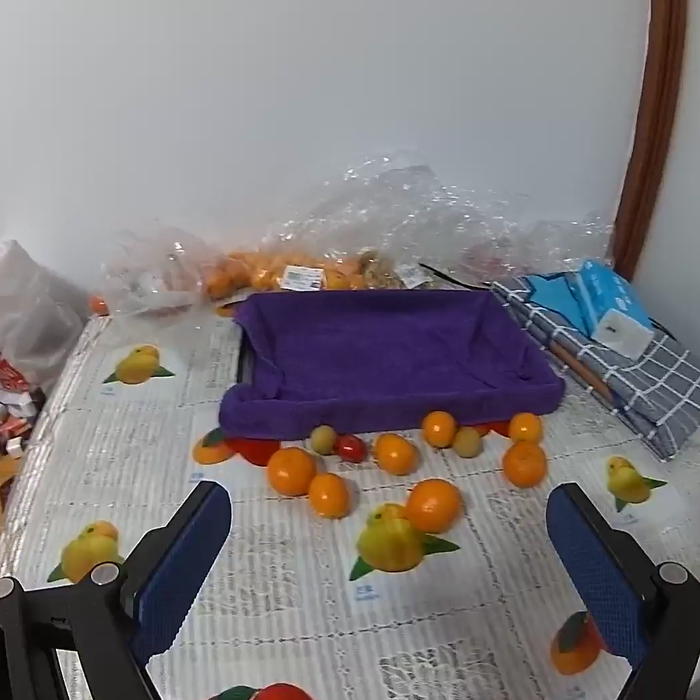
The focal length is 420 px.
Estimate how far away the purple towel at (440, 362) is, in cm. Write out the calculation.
True span ≈ 32.3 cm
Edges: (254, 366), (545, 360)
Apparent span = √((545 − 254)² + (366 − 360)²) = 291 px
Distance = focal length × true span / apparent span = 420 × 32.3 / 291 = 46.6 cm
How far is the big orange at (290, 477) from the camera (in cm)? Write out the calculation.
True span ≈ 3.9 cm
Edges: (290, 447), (290, 496)
Apparent span = 496 − 447 = 49 px
Distance = focal length × true span / apparent span = 420 × 3.9 / 49 = 33.4 cm
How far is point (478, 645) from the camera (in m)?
0.23
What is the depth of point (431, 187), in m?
0.61
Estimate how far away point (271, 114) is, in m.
0.50
